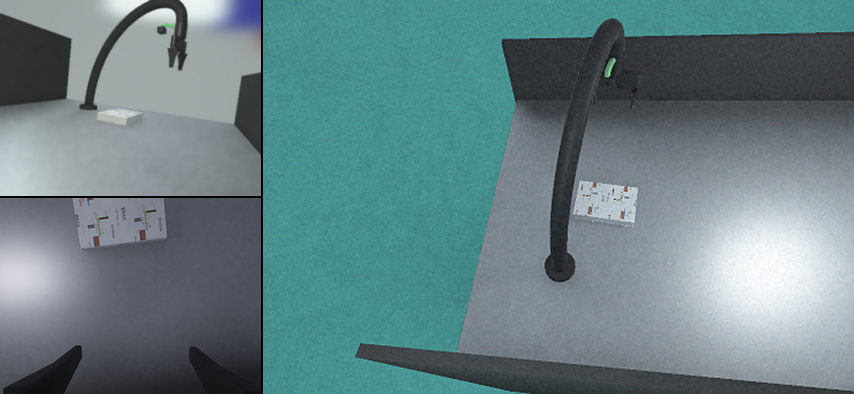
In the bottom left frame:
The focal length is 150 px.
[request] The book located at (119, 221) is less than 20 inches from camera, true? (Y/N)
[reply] Y
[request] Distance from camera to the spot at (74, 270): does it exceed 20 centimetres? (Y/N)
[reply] Y
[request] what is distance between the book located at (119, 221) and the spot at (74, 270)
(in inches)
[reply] ~6.2 inches
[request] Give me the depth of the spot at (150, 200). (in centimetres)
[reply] ~31.7 centimetres
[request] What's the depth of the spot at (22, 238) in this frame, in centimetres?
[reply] ~37.1 centimetres
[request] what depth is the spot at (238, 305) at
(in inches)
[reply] ~14.5 inches
